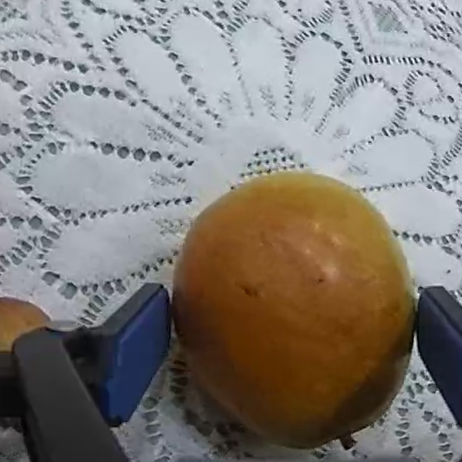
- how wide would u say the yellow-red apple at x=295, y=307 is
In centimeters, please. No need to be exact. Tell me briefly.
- The yellow-red apple at x=295, y=307 is approximately 5 centimetres in width.
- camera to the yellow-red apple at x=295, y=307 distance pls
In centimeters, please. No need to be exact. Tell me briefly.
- Seen from the camera, the yellow-red apple at x=295, y=307 lies at a depth of 12 centimetres.
